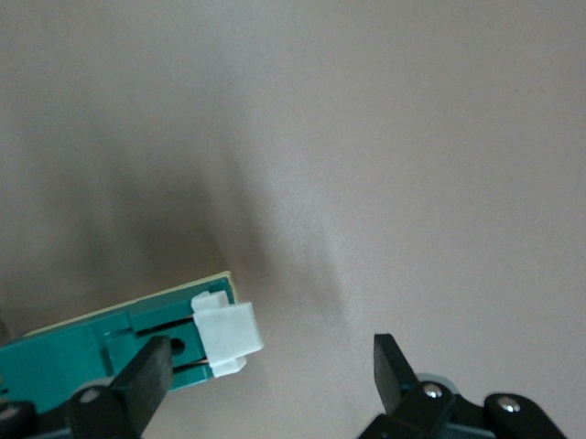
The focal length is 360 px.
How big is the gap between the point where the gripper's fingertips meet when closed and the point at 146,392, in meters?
0.057

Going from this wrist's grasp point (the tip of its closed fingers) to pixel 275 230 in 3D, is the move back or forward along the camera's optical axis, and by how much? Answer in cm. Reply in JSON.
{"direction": "forward", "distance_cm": 5.9}

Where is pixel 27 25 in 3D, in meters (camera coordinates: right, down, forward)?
(-0.156, -0.114, 0.204)

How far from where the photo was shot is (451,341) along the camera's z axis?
0.780 feet

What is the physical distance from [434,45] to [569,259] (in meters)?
0.178

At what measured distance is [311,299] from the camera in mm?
226

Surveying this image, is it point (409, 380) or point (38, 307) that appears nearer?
point (409, 380)

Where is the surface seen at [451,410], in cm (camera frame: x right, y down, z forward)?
(4.3, 5.3, 9.7)

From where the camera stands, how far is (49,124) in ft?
0.675

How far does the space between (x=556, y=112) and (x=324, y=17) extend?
6.86 inches

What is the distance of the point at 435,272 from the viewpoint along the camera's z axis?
0.236 m

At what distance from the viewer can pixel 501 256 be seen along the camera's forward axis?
242 mm

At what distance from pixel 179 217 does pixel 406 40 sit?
0.187 meters

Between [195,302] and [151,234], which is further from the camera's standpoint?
[151,234]

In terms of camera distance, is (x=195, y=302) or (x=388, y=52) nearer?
(x=195, y=302)

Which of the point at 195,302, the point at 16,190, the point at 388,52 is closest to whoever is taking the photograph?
the point at 195,302

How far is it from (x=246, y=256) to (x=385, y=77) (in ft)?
0.481

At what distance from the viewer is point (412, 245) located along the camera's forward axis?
23.4 cm

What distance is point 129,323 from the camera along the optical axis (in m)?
0.181

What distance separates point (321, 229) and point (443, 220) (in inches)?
3.27

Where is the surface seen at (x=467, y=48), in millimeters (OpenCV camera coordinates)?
(117, -117, 238)

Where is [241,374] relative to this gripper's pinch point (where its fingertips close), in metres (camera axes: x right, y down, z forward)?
(-0.023, 0.037, 0.057)

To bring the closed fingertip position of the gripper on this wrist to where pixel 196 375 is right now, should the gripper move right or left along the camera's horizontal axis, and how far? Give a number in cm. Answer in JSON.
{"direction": "left", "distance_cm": 3.8}

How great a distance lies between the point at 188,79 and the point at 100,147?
0.219 feet

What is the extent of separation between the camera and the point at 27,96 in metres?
0.204

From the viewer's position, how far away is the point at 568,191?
0.248m

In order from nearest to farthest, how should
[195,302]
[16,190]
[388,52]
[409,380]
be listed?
[409,380] < [195,302] < [16,190] < [388,52]
